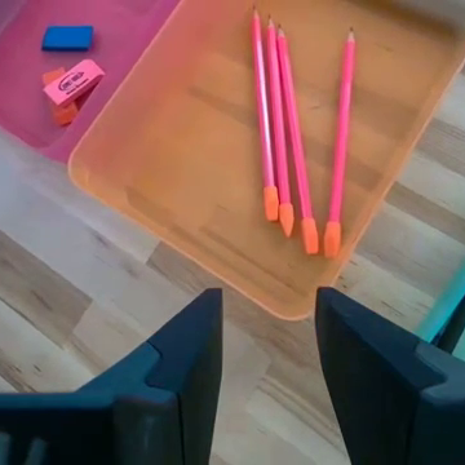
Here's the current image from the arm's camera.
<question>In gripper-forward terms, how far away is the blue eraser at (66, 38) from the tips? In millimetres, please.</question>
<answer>311 mm</answer>
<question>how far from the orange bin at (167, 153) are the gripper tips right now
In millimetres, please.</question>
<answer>254 mm</answer>
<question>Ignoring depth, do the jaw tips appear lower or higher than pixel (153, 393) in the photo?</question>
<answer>higher</answer>
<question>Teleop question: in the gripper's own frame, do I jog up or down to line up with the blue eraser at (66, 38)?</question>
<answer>up</answer>
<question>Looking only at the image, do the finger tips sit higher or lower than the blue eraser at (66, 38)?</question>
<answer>lower</answer>
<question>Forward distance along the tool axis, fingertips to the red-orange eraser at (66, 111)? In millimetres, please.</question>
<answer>271 mm</answer>
